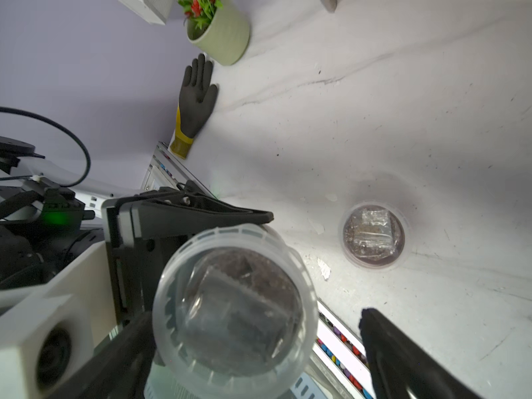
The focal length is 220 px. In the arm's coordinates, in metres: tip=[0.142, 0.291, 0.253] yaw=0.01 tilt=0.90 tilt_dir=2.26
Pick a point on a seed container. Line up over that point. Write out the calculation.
Seed container: pixel (235, 311)
Where the gripper would land: (258, 322)
Gap right in the picture ≈ -0.009 m
Gap up in the picture ≈ 0.004 m
Picture right, in the arm's axes = (cos(yaw), sin(yaw)) = (cos(0.01), sin(0.01)) = (1.000, 0.010)
Picture up, in the arm's axes = (-sin(yaw), cos(yaw)) = (-0.010, 1.000)
Move = gap right × picture right + gap up × picture up = -0.009 × (1.000, 0.010) + 0.004 × (-0.010, 1.000) = (-0.009, 0.004) m
New position = tip + move = (0.142, 0.291) + (-0.009, 0.004) = (0.133, 0.295) m
Length of the move = √((-0.009)² + 0.004²) = 0.010 m
Lined up to begin with (within 0.02 m)? 0.010 < 0.02, so yes
